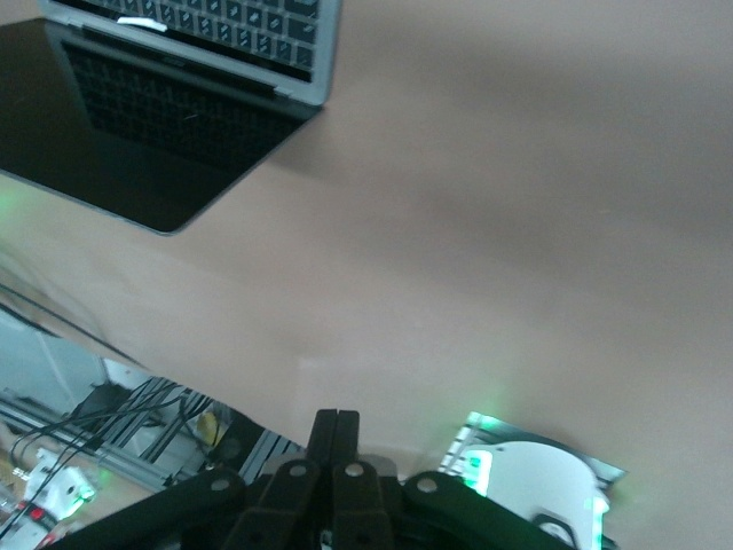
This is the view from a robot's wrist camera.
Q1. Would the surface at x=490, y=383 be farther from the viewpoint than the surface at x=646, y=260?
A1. yes

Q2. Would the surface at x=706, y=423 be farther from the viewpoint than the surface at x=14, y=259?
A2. no

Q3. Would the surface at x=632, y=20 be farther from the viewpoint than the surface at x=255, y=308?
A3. no

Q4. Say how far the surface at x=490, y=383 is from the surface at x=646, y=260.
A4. 9.0 in

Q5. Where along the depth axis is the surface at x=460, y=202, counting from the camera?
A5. 15.9 in

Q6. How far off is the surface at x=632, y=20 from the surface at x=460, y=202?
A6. 7.0 in

